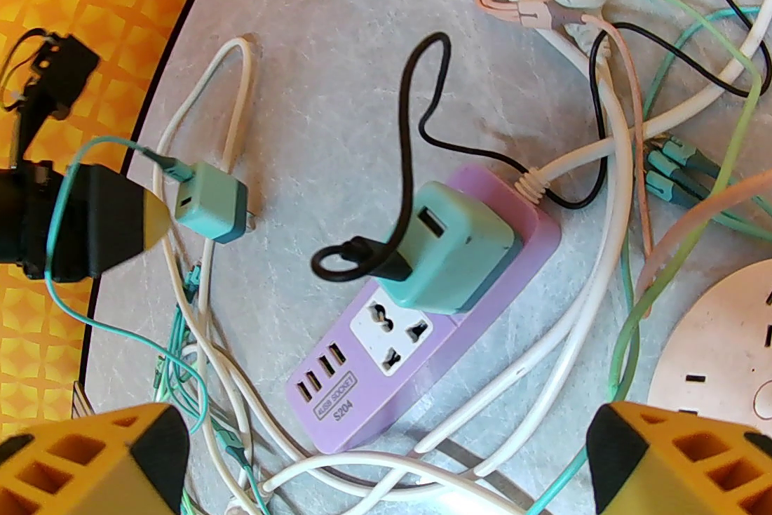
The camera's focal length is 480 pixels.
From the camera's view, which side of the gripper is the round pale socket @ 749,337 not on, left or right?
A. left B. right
A. left
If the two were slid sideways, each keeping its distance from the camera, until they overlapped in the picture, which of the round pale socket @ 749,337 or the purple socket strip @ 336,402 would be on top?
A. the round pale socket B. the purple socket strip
A. the round pale socket
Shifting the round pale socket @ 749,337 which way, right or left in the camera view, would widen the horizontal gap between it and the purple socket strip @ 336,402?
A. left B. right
B. right
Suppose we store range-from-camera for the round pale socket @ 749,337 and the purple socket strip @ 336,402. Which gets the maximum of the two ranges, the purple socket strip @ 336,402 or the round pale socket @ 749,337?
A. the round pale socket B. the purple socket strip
B. the purple socket strip
